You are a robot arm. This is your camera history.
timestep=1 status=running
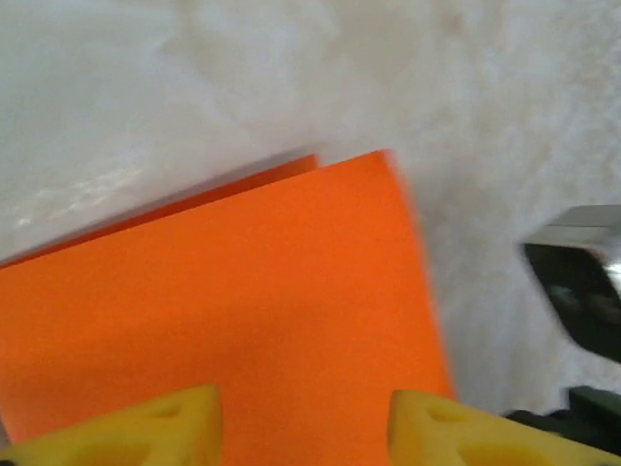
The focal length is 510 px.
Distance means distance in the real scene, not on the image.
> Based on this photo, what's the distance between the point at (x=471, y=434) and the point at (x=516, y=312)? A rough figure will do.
Around 21 cm, point to point.
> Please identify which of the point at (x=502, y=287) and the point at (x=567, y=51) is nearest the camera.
The point at (x=502, y=287) is nearer the lens.
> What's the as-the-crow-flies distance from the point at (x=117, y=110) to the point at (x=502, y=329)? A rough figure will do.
~22 cm
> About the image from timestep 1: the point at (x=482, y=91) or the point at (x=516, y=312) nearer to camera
Should be the point at (x=482, y=91).
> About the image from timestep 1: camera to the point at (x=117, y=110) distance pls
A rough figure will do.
Approximately 11 cm.
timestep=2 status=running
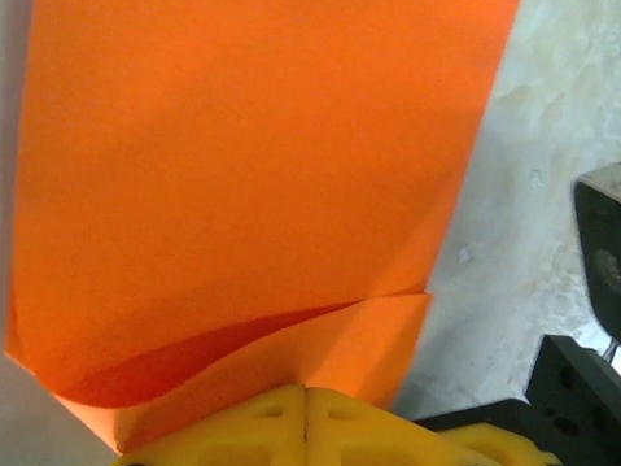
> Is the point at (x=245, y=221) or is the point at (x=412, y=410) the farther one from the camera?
The farther one is the point at (x=412, y=410).
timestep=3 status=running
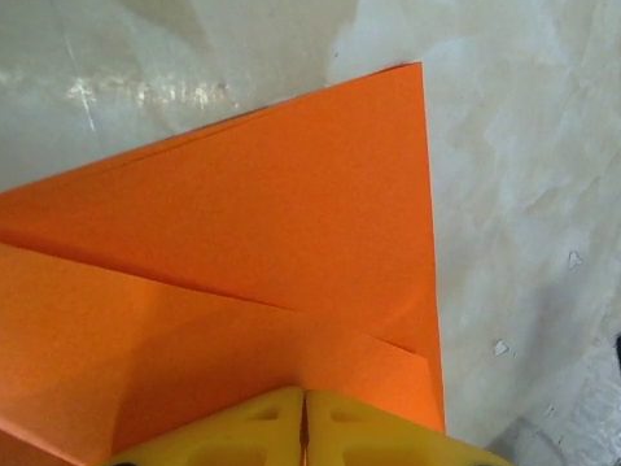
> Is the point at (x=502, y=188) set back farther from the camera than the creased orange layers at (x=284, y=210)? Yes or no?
Yes
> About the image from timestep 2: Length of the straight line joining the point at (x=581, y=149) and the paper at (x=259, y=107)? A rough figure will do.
Just about 19 cm.
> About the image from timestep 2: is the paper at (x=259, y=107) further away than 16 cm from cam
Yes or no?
No
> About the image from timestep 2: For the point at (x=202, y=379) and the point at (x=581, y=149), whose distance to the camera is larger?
The point at (x=581, y=149) is more distant.
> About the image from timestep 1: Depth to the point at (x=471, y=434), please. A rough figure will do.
About 7 cm from the camera.
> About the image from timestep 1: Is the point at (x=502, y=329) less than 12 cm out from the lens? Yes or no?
No
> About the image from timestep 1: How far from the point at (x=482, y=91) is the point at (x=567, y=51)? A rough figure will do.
Roughly 12 cm.
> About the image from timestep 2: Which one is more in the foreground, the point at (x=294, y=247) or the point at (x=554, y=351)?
That would be the point at (x=294, y=247).
